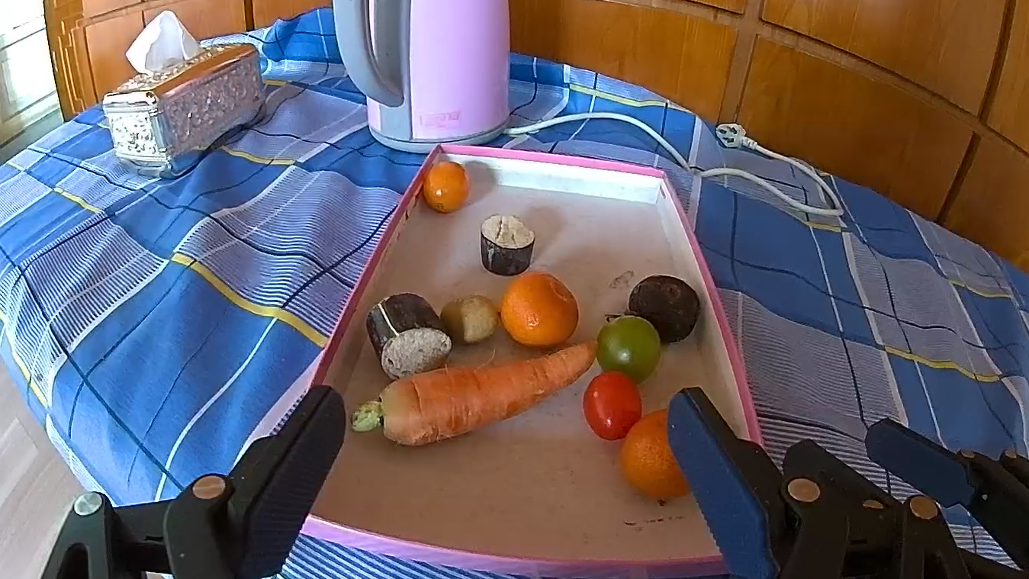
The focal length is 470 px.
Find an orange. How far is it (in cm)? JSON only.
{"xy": [540, 313], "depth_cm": 22.4}
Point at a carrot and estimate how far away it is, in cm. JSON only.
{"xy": [434, 405], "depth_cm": 17.8}
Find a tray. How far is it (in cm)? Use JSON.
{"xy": [532, 495], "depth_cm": 17.6}
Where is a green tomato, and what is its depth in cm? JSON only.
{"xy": [629, 343], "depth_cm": 21.2}
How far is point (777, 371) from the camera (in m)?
0.24
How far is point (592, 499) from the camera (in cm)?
17.4
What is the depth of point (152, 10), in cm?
68.4
